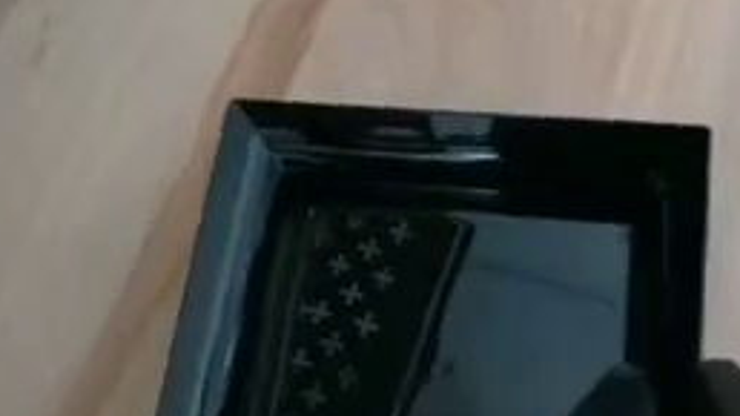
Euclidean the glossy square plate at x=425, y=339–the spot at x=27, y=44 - 84 mm
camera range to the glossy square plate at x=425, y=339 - 124 mm
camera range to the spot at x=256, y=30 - 155 mm
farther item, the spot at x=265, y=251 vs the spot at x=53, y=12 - the spot at x=53, y=12
